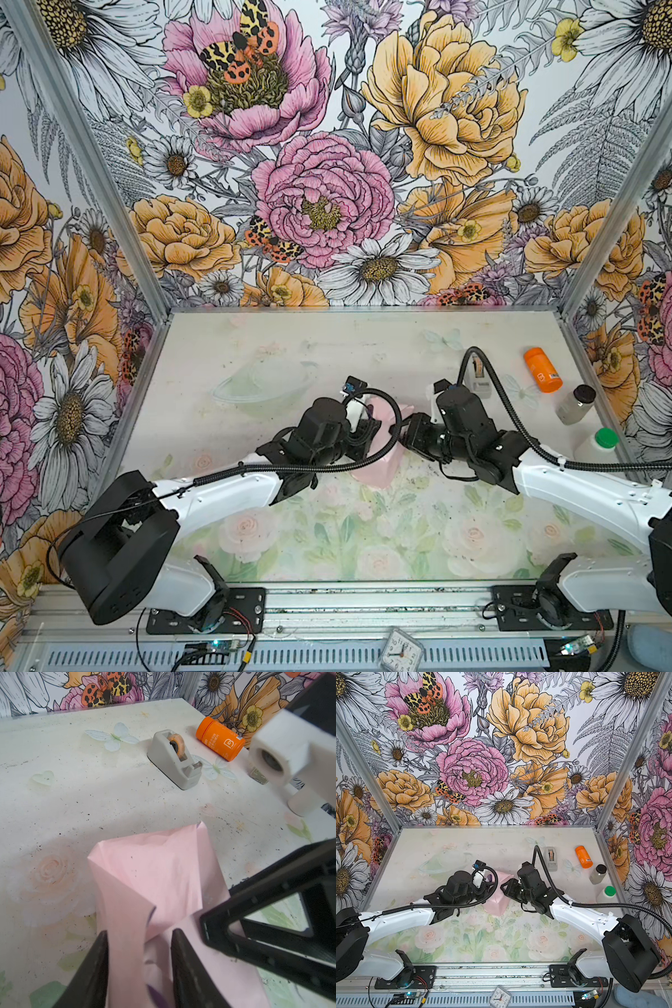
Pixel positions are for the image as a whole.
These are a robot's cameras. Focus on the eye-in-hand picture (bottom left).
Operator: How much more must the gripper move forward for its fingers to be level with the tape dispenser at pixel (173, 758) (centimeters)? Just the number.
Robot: 32.3
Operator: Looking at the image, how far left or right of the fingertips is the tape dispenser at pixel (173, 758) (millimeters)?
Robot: right by 65
